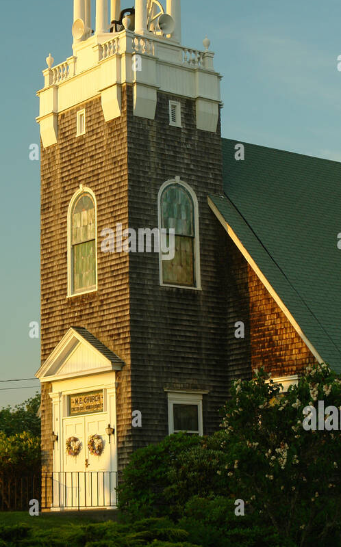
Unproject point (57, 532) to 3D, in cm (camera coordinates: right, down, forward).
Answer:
(-174, 402, 1562)

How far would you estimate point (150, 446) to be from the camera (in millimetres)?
22904

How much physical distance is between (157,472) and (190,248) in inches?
251

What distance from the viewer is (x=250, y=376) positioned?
25.3 meters

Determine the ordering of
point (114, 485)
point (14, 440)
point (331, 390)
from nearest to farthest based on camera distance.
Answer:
point (331, 390) < point (114, 485) < point (14, 440)

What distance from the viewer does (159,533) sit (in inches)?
629

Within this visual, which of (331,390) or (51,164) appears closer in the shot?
(331,390)

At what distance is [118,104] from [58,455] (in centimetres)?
919

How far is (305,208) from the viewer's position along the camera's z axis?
29.1 meters

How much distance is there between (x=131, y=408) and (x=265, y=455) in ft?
19.9

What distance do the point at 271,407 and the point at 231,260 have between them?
779 cm

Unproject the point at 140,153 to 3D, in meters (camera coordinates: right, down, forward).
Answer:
(-0.75, -3.02, 25.40)

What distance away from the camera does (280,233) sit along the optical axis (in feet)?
88.7

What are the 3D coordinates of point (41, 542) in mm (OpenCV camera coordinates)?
(-1928, 4025, 15070)

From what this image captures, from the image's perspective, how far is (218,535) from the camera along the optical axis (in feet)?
54.7

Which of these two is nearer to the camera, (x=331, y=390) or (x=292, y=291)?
(x=331, y=390)

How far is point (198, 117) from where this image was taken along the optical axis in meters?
26.8

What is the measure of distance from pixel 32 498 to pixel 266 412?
35.5ft

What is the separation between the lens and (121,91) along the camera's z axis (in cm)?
2552

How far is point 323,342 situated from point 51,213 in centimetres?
846

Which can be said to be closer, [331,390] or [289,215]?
[331,390]

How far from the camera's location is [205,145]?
26872 millimetres

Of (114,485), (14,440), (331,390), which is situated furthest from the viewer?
(14,440)
